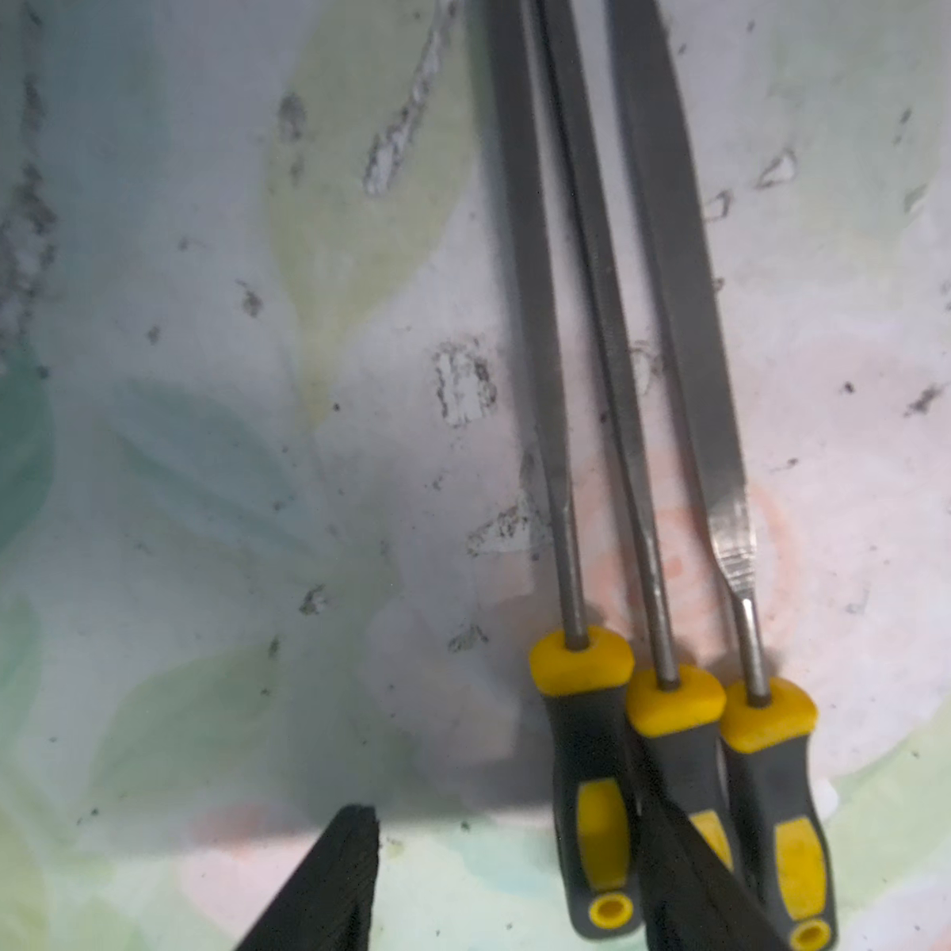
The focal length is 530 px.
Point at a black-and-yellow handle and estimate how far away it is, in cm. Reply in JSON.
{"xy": [779, 830], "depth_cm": 9.7}
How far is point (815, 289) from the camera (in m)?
0.079
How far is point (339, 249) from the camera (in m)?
0.073
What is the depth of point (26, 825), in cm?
9.8
